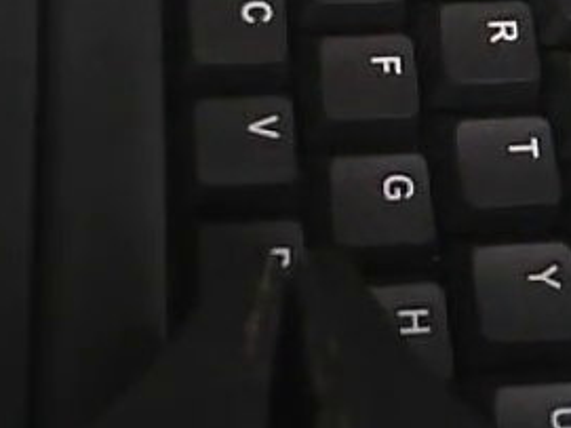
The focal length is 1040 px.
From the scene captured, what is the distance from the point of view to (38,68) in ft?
0.499

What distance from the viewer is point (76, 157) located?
0.146 m

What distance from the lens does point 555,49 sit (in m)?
0.158

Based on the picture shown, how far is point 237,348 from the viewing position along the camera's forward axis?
0.302 feet

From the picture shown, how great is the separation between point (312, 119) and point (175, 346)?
2.52 inches

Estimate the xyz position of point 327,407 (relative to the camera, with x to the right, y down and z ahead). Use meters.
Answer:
(0.003, 0.015, 0.083)

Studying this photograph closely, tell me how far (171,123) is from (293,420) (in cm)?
5.7

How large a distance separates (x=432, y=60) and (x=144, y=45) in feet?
0.141

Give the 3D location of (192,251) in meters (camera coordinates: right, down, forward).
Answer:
(-0.013, 0.005, 0.145)

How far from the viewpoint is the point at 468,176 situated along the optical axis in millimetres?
149

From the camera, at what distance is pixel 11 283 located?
0.143 meters

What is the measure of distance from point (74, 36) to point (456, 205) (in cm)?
6.1

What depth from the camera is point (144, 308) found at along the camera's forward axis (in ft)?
0.463

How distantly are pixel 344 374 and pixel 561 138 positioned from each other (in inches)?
3.08

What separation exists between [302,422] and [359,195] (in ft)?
0.170

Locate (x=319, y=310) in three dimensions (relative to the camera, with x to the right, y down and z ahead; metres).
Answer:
(0.003, 0.009, 0.100)

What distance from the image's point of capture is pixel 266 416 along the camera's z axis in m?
0.083

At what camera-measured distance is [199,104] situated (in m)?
0.148
